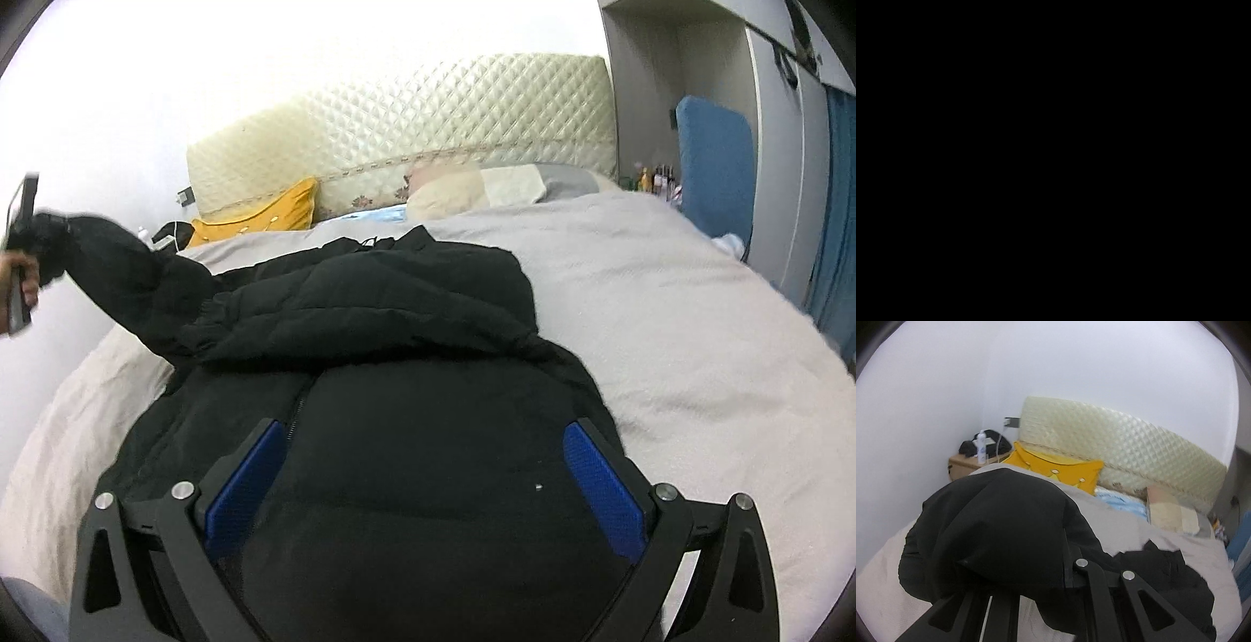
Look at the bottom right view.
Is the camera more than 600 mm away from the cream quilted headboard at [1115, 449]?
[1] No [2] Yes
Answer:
[2] Yes
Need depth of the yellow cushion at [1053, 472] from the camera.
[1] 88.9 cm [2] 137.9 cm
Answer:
[1] 88.9 cm
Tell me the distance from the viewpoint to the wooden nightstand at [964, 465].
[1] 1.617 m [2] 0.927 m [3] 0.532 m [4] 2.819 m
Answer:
[2] 0.927 m
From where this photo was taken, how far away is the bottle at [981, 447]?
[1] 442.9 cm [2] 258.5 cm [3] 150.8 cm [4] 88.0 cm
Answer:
[4] 88.0 cm
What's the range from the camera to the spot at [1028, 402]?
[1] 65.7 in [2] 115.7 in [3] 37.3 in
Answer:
[3] 37.3 in
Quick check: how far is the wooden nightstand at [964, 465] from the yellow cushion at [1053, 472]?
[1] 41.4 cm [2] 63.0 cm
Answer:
[2] 63.0 cm
